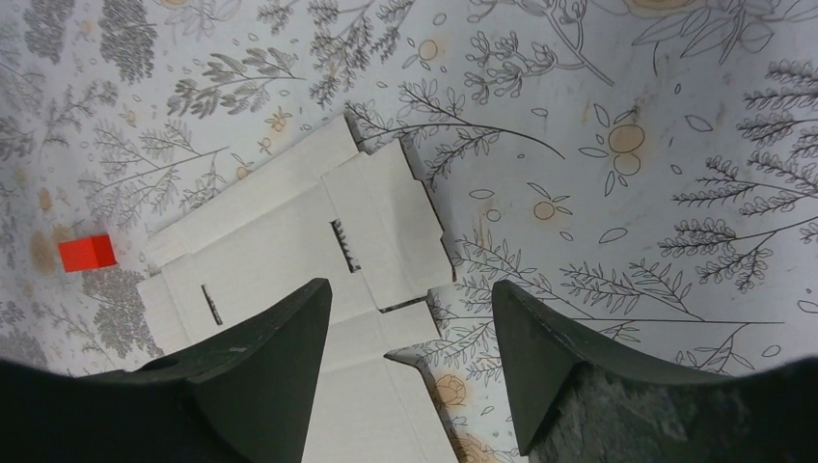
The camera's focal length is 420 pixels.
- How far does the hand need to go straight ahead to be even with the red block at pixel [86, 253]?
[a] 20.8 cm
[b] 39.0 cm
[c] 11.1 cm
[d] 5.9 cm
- [c]
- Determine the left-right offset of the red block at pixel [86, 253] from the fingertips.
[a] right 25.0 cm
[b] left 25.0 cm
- [b]
